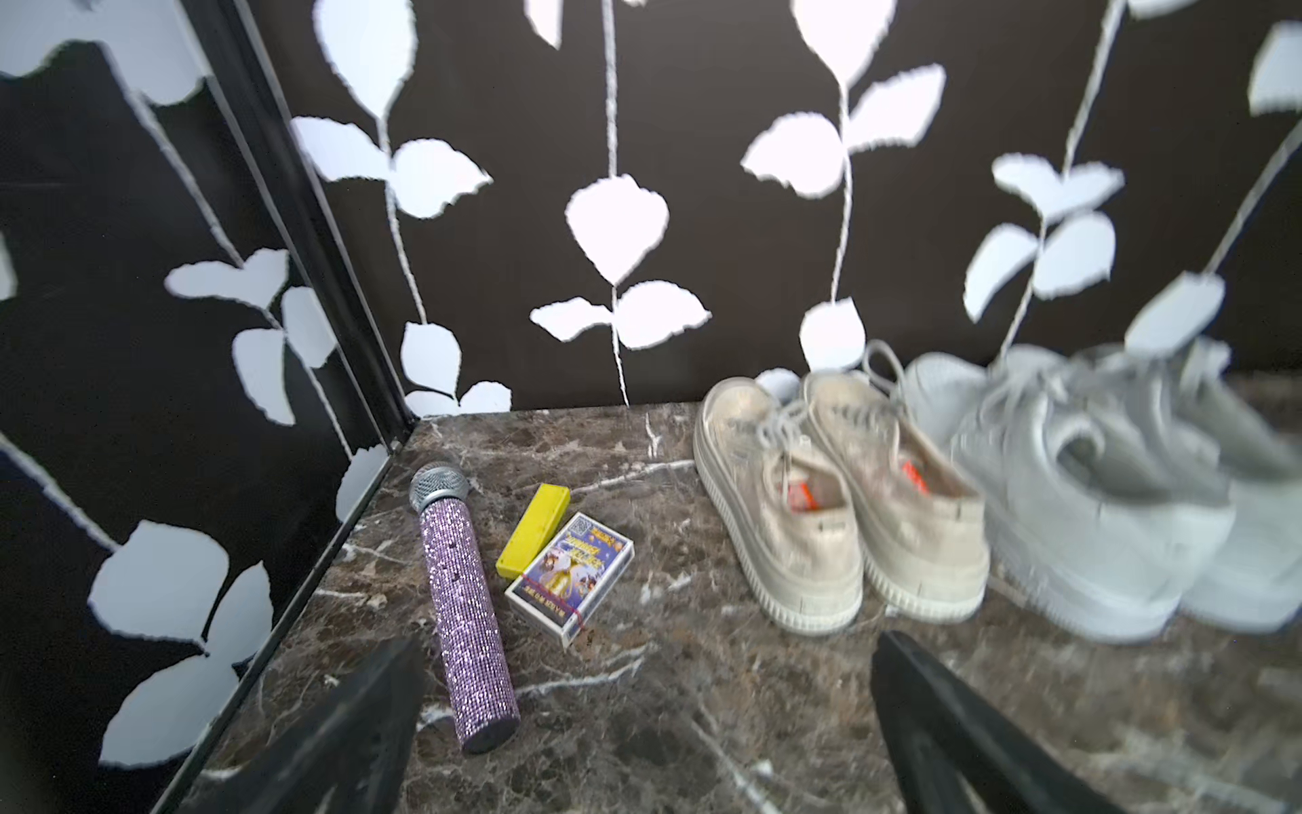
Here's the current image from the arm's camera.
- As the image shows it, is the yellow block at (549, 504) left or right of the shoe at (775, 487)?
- Left
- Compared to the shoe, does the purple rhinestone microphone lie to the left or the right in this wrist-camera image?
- Left
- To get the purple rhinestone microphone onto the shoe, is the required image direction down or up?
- Up
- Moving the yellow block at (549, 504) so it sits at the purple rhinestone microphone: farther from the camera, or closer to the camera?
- Closer
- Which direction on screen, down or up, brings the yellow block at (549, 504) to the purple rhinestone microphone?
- Down
